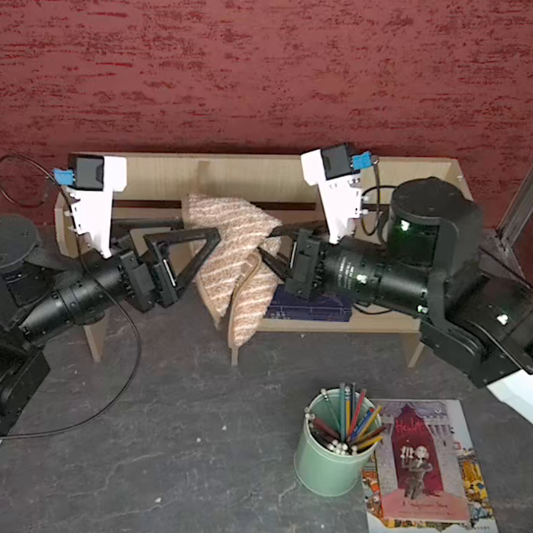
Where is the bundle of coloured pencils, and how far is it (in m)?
(348, 428), 0.825 m
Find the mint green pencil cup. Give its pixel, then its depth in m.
(340, 428), 0.829 m
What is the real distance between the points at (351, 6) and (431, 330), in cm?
63.8
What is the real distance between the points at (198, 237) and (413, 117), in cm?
70.9
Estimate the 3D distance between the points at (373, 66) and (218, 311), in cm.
62.3
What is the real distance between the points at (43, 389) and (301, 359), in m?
0.471
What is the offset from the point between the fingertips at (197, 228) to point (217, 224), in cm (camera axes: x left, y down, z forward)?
-2.0, -0.5, 1.2
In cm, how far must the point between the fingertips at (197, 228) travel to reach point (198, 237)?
4.9
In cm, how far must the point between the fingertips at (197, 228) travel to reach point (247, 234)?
5.2
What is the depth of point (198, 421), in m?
0.950
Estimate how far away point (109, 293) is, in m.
0.508
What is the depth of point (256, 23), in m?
0.907
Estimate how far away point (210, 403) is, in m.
0.967
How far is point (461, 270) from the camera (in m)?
0.454
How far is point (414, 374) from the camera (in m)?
1.008
